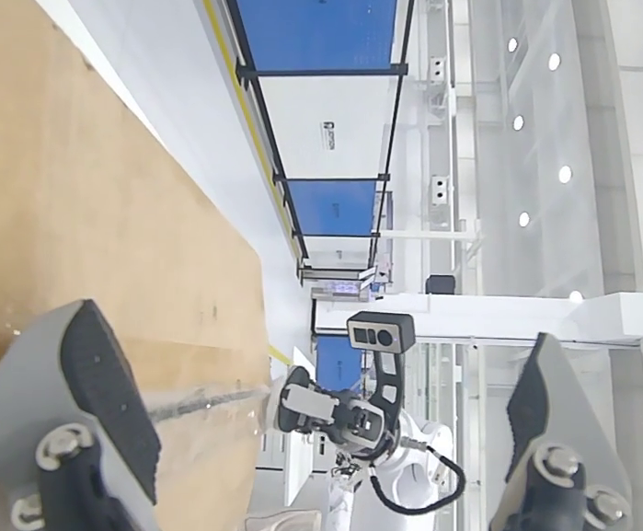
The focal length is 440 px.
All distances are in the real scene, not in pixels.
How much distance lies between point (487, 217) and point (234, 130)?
434.1 centimetres

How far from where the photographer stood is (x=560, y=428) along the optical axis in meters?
0.09

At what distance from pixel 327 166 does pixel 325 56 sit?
1.20 m

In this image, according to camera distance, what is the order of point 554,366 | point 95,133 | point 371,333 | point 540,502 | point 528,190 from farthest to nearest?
1. point 528,190
2. point 371,333
3. point 95,133
4. point 554,366
5. point 540,502

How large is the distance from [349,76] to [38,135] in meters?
3.19

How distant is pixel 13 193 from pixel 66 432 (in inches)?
2.81

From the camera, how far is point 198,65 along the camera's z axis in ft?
7.76

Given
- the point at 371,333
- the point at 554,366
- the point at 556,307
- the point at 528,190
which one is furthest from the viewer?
the point at 528,190

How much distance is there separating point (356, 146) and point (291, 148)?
0.54 m

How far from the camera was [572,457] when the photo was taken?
0.261 ft

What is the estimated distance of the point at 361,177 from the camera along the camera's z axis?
4.15m

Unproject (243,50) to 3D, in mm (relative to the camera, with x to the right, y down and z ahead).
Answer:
(-491, -1345, 2884)

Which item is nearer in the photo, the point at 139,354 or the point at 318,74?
the point at 139,354

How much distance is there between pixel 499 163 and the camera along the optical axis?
20.860 feet

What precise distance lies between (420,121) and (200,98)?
4603 mm

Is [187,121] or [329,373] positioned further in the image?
[329,373]

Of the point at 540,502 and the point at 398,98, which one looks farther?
the point at 398,98

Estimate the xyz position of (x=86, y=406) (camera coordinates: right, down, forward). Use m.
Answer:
(-0.044, 0.026, 0.079)

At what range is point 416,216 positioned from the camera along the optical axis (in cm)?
629.1

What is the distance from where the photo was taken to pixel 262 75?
3062 mm

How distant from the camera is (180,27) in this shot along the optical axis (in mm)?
2144

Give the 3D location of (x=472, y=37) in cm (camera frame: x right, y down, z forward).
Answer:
(217.2, -329.2, 667.2)

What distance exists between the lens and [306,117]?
3.44 meters
